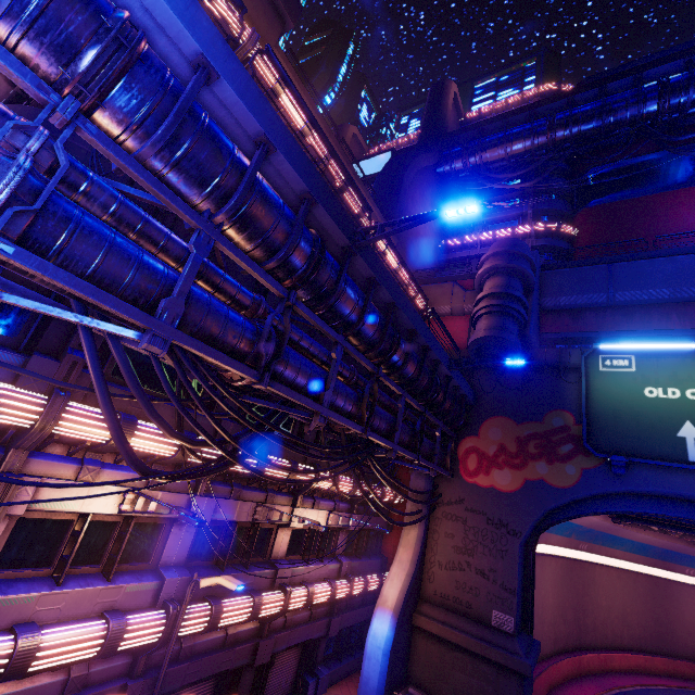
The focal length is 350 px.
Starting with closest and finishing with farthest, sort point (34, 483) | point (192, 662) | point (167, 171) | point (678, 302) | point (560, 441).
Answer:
point (34, 483) → point (167, 171) → point (192, 662) → point (560, 441) → point (678, 302)

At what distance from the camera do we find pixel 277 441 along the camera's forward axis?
876 centimetres

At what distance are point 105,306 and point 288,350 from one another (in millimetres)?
4426

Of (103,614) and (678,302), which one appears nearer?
(103,614)

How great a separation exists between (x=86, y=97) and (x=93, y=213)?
182 centimetres

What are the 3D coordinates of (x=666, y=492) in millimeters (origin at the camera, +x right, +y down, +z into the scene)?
(14202, 6460, 15484)

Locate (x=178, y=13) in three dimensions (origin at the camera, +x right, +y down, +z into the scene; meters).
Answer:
(-2.64, -5.21, 5.43)

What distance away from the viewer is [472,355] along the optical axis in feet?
62.2

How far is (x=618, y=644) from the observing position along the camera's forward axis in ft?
99.5

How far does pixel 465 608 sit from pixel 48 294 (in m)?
21.0

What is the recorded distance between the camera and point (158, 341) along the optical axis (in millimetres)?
5914

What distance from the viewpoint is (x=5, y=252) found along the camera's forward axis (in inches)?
170

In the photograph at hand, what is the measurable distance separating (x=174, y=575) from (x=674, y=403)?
21.3m

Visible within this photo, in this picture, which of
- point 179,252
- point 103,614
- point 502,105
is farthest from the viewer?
point 502,105

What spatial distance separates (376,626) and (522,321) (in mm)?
16325

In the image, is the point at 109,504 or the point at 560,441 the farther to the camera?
the point at 560,441

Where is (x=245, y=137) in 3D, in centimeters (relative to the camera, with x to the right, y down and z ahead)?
(-211, -436, 721)

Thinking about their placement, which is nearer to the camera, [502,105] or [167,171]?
[167,171]

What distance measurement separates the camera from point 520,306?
1867 cm

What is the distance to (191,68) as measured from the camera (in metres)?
6.16

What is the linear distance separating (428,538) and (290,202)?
61.1 ft

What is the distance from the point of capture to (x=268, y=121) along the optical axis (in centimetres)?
700

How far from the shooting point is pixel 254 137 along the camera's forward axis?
23.2ft
